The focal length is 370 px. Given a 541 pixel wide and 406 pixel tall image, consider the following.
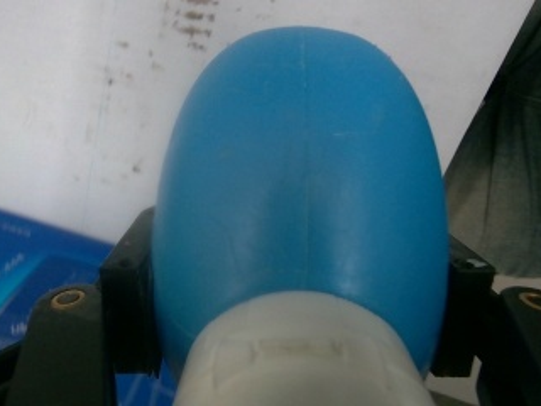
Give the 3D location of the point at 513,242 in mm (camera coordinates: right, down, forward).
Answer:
(288, 48, 459)

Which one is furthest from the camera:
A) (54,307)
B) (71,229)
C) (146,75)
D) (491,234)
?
(491,234)

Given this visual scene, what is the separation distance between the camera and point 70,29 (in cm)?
28.0

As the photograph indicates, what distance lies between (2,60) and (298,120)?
32.9cm

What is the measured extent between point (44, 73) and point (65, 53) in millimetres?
26

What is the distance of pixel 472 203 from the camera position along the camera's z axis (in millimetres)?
460

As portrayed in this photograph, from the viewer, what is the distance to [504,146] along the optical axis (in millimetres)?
453

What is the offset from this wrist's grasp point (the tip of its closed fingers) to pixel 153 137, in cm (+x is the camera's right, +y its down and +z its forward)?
(-10.2, -6.4, 19.6)

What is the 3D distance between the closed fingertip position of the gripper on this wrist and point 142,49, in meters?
0.240

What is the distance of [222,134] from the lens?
7.3 centimetres

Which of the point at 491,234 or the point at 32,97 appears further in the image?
the point at 491,234

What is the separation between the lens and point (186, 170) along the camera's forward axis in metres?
0.074

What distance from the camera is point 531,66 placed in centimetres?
41.9

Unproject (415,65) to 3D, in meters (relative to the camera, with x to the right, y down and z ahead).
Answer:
(0.112, -0.108, 0.295)

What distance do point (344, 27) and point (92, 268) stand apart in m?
0.281

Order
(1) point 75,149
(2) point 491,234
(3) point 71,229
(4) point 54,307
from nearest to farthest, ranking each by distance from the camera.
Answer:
(4) point 54,307 → (1) point 75,149 → (3) point 71,229 → (2) point 491,234

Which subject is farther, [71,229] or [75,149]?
[71,229]

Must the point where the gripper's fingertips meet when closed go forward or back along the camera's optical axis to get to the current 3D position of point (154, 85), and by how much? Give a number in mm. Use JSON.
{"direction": "forward", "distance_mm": 182}

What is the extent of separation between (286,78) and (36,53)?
0.990 feet

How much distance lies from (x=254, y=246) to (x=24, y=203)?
0.350m

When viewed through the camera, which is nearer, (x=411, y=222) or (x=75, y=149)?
(x=411, y=222)

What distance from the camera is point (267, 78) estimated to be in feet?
0.254

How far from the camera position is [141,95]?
0.298 m

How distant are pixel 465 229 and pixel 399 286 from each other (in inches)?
17.70

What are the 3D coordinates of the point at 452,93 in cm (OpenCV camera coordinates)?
(14.4, -8.7, 30.3)

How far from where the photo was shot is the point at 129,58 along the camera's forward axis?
288 mm

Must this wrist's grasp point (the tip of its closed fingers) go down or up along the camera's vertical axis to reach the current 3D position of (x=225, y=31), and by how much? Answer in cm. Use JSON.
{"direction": "up", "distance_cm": 14.1}
